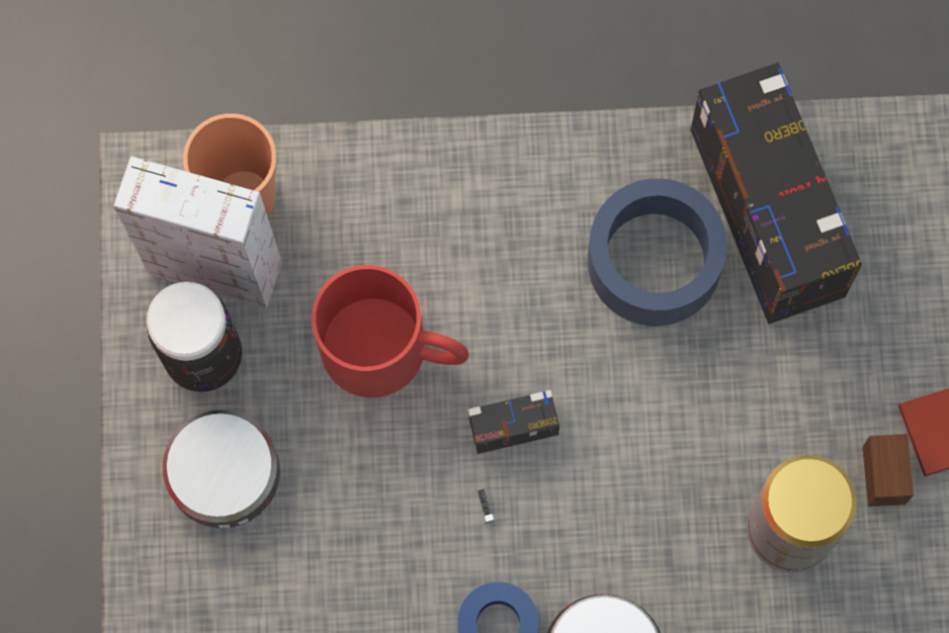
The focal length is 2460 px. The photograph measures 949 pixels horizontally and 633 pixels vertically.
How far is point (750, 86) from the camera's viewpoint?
1.823 meters

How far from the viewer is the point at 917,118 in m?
1.914

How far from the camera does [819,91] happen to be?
2670 mm

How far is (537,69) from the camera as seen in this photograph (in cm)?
268.0

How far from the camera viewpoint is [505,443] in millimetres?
1836

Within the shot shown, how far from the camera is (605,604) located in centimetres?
172.5

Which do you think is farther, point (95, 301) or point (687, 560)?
point (95, 301)

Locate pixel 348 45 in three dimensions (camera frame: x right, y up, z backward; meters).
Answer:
(-0.138, 0.296, -2.690)

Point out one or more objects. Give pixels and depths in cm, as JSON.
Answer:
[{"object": "jar", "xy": [194, 336], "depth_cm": 176.2}]

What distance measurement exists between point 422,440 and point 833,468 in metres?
0.320

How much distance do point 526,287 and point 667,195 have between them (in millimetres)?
130

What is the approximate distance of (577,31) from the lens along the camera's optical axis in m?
2.691

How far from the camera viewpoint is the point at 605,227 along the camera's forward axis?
184.4 cm

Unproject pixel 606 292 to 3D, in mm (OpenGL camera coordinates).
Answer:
(99, 18, -1845)

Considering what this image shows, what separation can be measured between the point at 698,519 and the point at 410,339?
25.6cm

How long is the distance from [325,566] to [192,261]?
0.247 m
